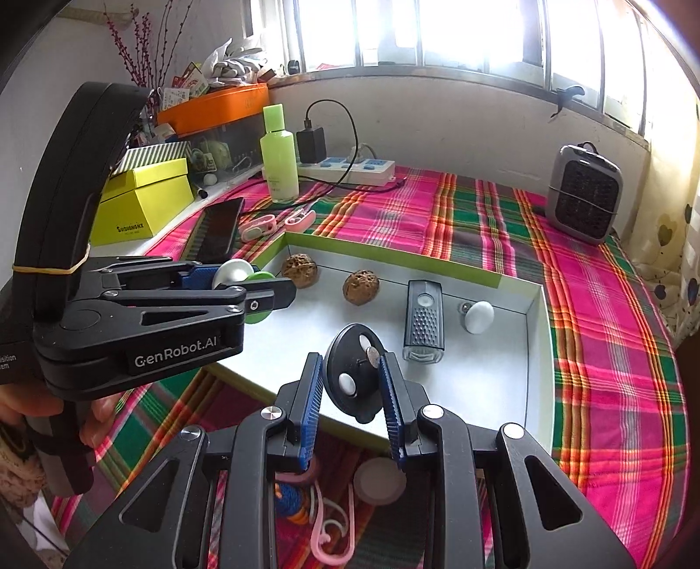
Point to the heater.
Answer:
(584,194)

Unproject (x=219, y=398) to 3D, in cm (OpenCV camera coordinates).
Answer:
(-9.2, 7.5, 16.7)

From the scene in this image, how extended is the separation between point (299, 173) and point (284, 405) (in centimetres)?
45.2

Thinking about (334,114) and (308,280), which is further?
(334,114)

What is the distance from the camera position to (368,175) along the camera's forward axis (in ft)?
1.336

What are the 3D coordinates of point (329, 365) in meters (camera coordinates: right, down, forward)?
(-0.008, 0.030, 0.111)

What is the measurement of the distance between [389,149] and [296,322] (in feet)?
1.634

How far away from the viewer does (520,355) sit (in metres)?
0.171

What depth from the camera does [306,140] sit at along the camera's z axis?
426mm

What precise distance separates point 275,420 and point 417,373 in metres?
0.121

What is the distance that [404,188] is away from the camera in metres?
0.404

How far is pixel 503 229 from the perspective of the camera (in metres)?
0.305

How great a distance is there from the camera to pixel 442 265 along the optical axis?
0.677 ft

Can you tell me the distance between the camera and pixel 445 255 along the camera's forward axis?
0.265 metres

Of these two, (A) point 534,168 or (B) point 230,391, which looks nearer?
(B) point 230,391

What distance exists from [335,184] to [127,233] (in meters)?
0.403

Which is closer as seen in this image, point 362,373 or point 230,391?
point 362,373

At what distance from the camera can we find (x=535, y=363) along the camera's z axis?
151mm
